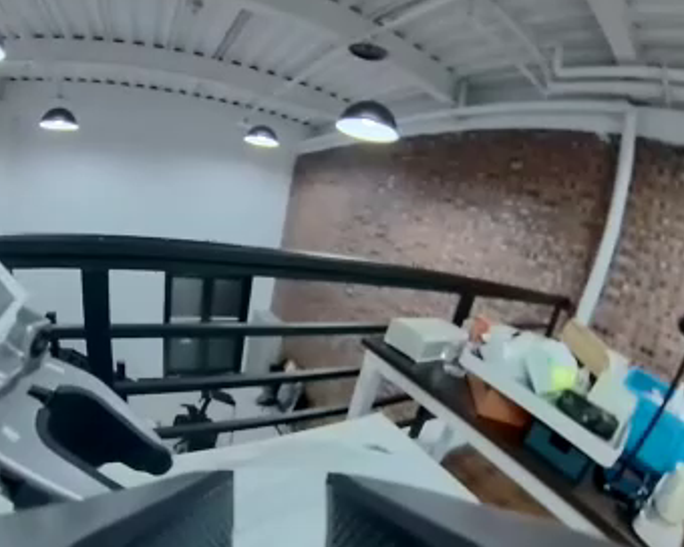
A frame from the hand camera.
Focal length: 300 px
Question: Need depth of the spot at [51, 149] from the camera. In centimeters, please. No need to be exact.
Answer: 351 cm.

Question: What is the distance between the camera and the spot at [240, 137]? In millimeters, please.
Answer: 5523 mm.

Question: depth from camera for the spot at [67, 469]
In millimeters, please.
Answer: 82 mm.

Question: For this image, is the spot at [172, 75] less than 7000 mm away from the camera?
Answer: Yes.

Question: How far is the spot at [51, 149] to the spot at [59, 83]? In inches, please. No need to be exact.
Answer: 44 in.

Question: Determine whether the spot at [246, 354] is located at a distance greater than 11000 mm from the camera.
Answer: No.

